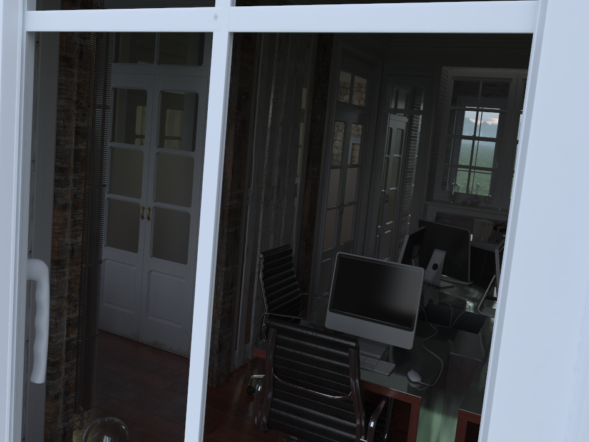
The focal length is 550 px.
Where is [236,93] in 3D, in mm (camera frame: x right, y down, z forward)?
(-381, -844, 3634)

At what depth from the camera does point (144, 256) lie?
4507mm

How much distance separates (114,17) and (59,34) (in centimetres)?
221

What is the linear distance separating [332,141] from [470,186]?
1.97 m

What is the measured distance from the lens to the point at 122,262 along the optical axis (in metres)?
4.63

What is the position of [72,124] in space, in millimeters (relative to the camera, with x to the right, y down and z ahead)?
(-1051, -458, 2603)

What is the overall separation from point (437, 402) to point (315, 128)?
2642mm

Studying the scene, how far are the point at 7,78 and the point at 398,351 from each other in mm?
2672

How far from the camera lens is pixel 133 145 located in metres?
4.45

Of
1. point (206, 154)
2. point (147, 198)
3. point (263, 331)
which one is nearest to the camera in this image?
point (206, 154)

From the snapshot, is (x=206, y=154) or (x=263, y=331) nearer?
(x=206, y=154)

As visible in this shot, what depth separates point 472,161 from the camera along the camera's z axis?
6.12 meters

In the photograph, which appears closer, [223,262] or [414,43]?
[223,262]

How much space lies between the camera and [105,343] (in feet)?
14.9

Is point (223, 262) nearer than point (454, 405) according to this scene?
No

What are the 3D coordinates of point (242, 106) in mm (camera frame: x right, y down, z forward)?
(-351, -771, 3707)

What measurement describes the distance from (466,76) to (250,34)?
10.6ft

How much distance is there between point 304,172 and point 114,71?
1779 millimetres

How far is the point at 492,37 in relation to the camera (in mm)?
5450

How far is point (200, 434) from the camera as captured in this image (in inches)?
22.4

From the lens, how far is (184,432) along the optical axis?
3.39 meters

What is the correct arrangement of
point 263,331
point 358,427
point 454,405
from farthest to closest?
point 263,331 → point 454,405 → point 358,427

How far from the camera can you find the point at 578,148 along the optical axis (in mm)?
363
